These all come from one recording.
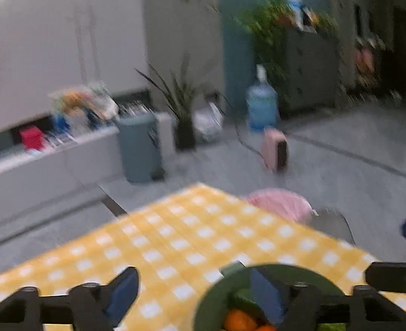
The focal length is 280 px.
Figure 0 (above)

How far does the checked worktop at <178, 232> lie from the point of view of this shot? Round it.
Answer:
0.6 metres.
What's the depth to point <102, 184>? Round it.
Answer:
1.8 metres.
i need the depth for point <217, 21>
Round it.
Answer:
2.3 metres.
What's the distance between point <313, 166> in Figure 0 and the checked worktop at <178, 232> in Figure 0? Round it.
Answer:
1.5 metres.
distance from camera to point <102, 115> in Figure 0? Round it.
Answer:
1.8 metres.
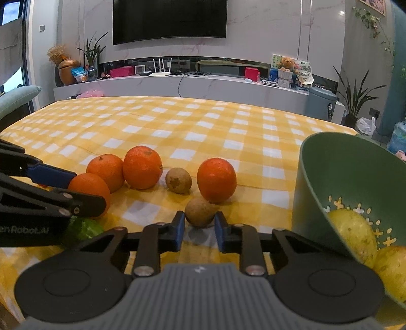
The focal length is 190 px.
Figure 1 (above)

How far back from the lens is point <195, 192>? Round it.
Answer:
0.2 metres.
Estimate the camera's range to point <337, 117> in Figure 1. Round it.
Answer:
1.4 metres.
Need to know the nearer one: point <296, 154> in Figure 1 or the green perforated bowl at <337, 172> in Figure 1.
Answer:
The green perforated bowl at <337, 172> in Figure 1.
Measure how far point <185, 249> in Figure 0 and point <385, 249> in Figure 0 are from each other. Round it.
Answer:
1.0 metres.
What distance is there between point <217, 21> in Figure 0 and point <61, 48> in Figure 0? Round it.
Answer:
1.4 metres.
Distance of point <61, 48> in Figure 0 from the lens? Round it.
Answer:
1.6 metres.
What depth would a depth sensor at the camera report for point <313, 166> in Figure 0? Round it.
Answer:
1.8 metres.
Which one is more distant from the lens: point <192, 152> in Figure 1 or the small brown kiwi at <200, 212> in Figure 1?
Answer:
Point <192, 152> in Figure 1.
